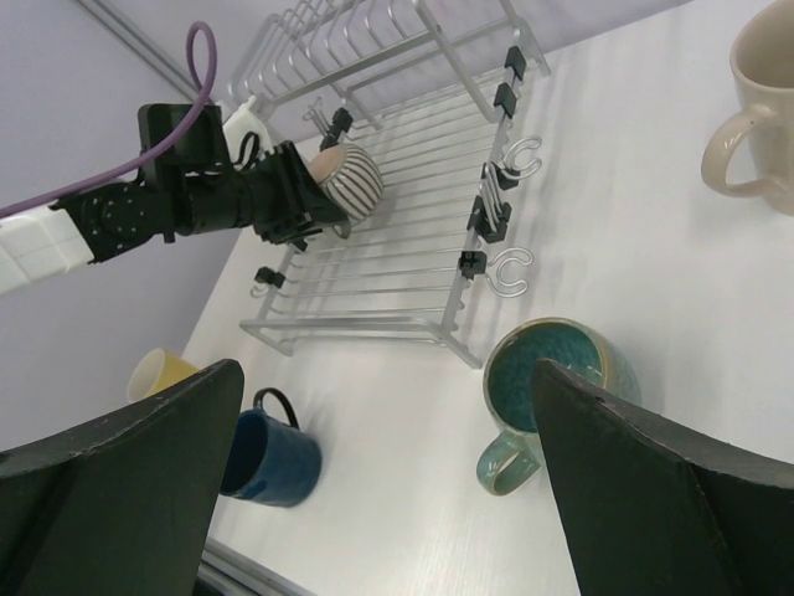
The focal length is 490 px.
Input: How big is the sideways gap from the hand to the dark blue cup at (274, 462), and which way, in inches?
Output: 4.6 in left to line up with the dark blue cup at (274, 462).
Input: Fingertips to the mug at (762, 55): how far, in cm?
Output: Close to 35.9 cm.
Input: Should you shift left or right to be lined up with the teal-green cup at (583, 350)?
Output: Right, judging by the image.
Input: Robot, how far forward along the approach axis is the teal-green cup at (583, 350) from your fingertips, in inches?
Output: Still 4.8 in.
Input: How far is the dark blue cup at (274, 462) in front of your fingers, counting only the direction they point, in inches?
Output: 4.2 in ahead.
